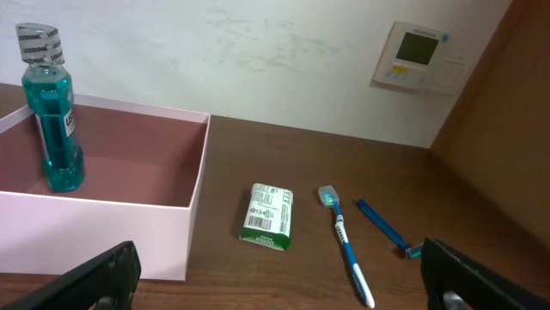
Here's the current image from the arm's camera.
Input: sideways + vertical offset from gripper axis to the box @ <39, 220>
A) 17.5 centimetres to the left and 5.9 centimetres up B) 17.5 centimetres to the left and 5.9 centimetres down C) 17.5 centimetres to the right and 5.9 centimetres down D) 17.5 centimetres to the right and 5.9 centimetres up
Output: B) 17.5 centimetres to the left and 5.9 centimetres down
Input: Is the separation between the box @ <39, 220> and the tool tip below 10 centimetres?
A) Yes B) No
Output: B) No
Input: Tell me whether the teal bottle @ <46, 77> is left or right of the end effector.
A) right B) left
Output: B) left
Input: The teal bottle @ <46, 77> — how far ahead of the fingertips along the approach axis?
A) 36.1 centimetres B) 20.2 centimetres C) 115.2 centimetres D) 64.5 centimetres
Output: B) 20.2 centimetres
